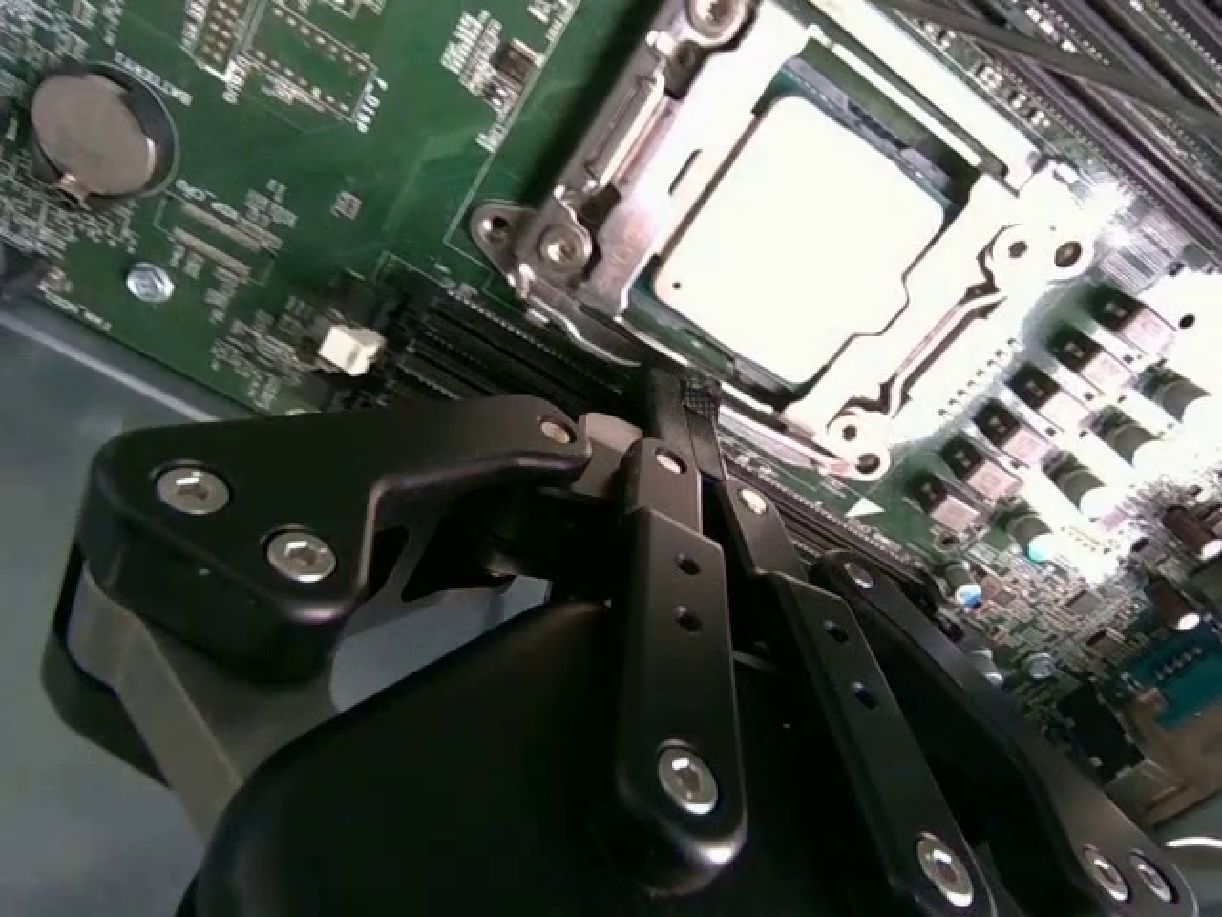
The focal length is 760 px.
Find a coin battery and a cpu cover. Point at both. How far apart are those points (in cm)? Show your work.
Coin battery: at (84, 132), depth ≈ 12.9 cm
Cpu cover: at (583, 201), depth ≈ 13.5 cm
Gap in the image plane ≈ 8.6 cm
Depth gap = 13.5 - 12.9 = 0.6 cm
Total distance = sqrt(gap in the image plane^2 + depth gap^2) = sqrt(8.6^2 + 0.6^2) = 8.6 cm
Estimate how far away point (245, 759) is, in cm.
6.3
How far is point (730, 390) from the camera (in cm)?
15.6
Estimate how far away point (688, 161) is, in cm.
13.0
